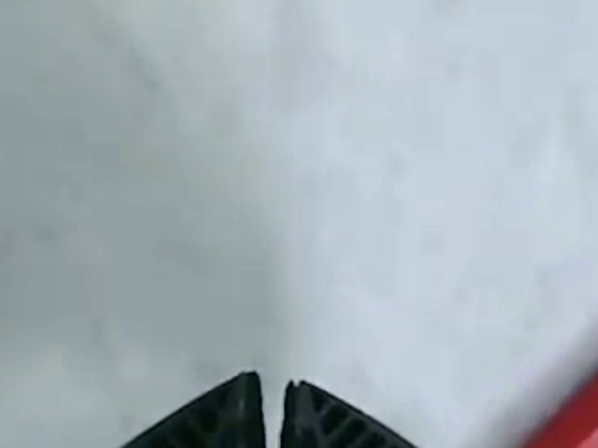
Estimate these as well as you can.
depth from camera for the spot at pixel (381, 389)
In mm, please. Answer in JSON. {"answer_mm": 124}
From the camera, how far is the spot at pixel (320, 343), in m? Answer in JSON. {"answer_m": 0.122}
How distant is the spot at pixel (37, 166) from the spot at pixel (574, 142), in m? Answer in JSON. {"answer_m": 0.072}
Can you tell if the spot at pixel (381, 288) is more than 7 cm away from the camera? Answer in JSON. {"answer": true}
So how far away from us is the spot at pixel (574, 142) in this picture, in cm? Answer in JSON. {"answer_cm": 11.1}
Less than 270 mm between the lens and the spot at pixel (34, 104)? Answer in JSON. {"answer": true}
